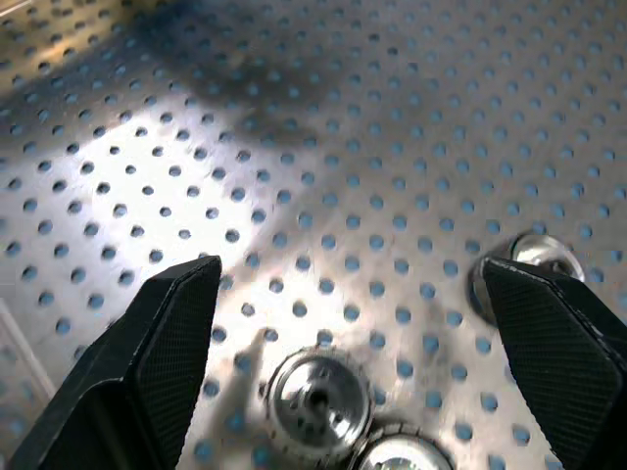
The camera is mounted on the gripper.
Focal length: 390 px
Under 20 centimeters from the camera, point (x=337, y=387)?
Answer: Yes.
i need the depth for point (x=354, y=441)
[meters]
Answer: 0.143 meters.
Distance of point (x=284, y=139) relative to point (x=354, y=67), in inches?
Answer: 2.7 inches.
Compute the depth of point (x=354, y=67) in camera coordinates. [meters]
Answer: 0.233 meters.
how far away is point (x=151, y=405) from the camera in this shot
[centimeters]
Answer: 6.2 centimeters.
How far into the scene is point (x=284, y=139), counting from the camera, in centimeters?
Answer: 21.1 centimeters.
